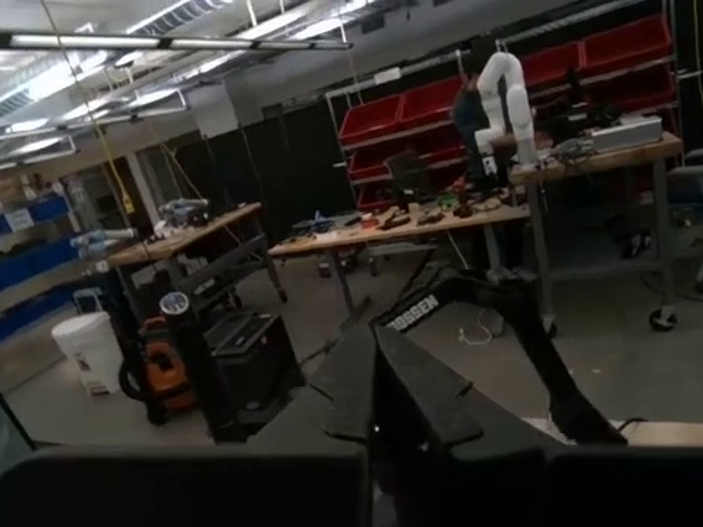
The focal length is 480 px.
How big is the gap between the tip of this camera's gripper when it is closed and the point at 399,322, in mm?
565

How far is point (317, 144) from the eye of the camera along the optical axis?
14.709ft

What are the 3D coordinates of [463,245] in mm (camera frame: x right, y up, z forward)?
(776, 128, 3322)

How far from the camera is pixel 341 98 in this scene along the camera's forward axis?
4217 millimetres

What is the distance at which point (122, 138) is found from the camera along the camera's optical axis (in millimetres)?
5379

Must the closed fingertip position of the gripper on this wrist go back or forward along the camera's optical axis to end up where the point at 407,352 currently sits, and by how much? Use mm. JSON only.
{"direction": "back", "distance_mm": 20}

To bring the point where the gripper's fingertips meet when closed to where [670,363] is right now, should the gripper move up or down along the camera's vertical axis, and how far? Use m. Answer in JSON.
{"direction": "down", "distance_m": 0.446}

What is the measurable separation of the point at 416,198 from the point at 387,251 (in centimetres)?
137.3

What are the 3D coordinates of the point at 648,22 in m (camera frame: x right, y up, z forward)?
(2.032, 1.653, 3.297)

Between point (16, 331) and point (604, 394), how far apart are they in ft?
16.539

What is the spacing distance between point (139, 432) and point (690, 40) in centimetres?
456.1

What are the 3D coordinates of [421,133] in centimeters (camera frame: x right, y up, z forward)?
(52.9, 99.1, 364.4)

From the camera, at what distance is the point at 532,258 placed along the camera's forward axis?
133.02 inches

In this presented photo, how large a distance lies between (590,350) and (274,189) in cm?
325.0

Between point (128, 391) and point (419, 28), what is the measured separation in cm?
438.1

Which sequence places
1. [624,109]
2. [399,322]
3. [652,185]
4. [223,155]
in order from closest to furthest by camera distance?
[399,322], [652,185], [624,109], [223,155]

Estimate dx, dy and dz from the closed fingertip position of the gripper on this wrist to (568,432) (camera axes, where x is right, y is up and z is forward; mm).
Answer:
(330, -242, 628)

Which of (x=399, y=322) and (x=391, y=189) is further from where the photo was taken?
(x=391, y=189)

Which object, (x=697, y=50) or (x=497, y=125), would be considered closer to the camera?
(x=497, y=125)

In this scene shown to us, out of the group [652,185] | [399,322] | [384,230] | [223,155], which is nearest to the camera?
[399,322]

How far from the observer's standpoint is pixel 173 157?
17.236ft

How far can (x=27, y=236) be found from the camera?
15.980 ft

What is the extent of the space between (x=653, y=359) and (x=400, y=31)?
411.1 centimetres

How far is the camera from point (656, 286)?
2897mm

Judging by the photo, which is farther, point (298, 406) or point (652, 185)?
point (652, 185)

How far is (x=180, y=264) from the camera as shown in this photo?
147.60 inches

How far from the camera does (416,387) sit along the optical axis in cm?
7.6
